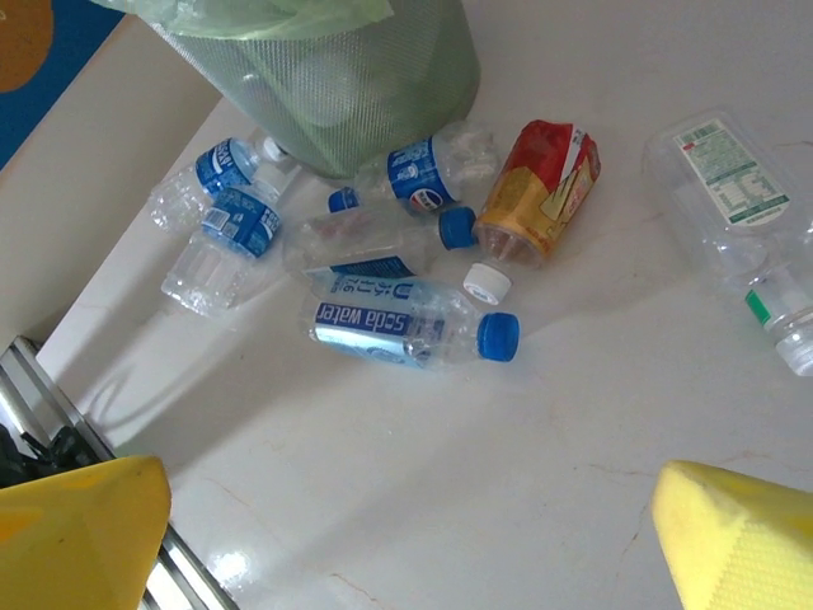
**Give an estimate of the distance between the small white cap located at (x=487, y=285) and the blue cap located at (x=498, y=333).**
around 4.0 centimeters

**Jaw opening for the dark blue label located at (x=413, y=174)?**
around 3.9 centimeters

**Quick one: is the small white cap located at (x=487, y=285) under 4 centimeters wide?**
yes

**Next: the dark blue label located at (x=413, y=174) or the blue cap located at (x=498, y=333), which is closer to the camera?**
the blue cap

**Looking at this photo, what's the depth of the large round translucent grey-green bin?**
around 38.1 centimeters

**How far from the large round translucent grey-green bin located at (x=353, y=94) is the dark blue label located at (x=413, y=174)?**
around 7.5 centimeters

